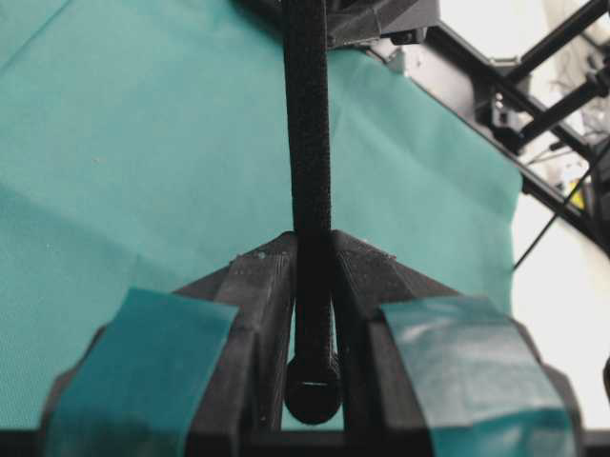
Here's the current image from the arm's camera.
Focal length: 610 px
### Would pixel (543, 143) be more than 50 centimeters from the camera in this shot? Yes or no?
yes

